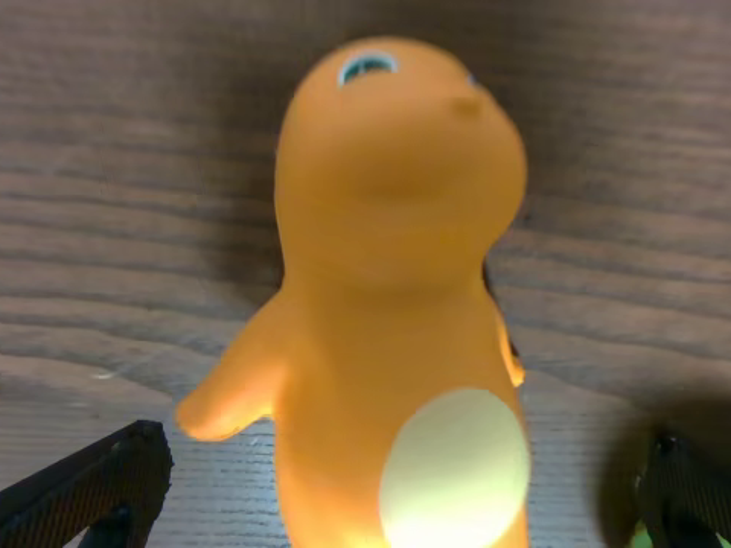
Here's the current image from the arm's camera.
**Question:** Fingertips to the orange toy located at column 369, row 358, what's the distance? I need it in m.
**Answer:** 0.021

